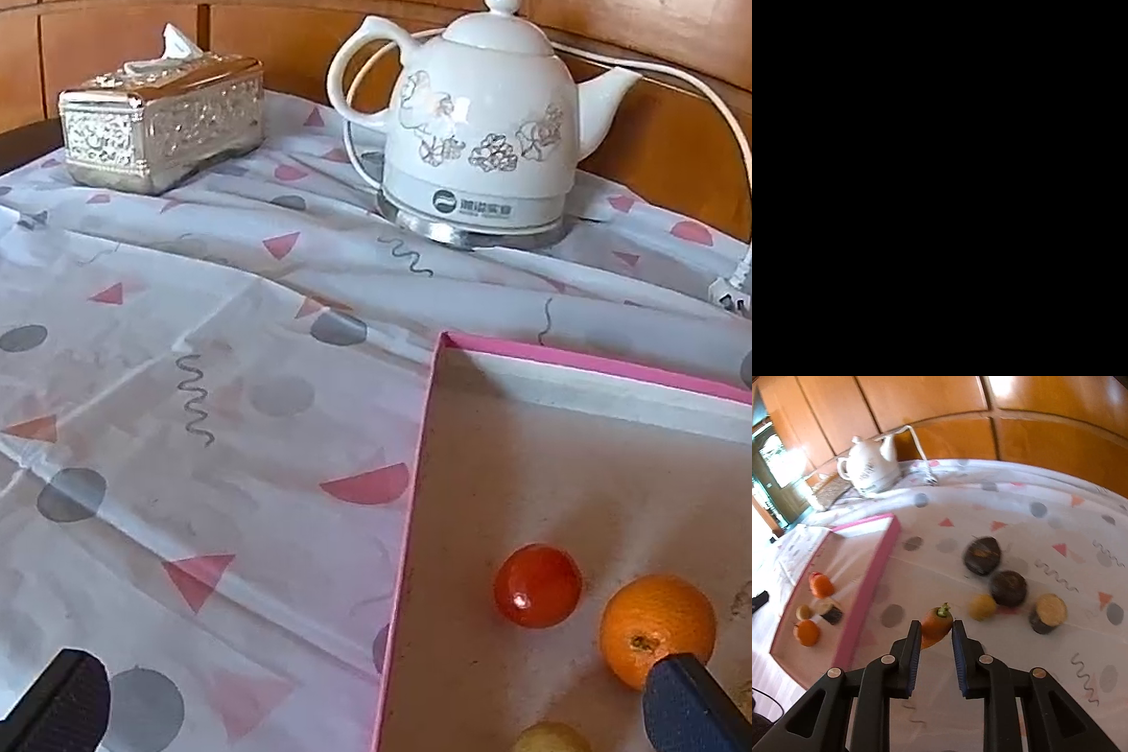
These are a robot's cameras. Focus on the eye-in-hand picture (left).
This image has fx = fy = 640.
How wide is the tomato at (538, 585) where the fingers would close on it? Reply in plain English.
I'd say 0.031 m.
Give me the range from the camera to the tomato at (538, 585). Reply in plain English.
Maybe 0.204 m.
